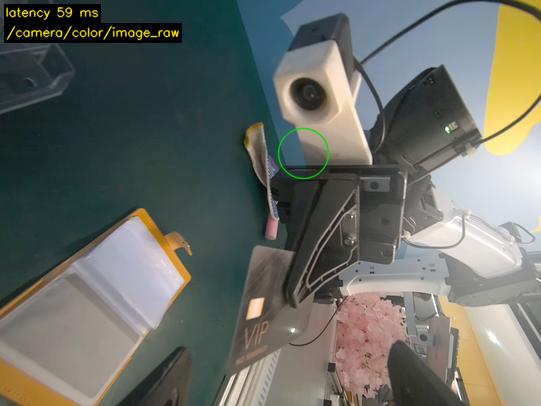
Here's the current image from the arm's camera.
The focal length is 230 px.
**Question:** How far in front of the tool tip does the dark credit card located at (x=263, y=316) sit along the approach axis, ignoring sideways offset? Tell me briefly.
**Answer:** 0.021 m ahead.

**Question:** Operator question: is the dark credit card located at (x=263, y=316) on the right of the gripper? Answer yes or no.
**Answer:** no

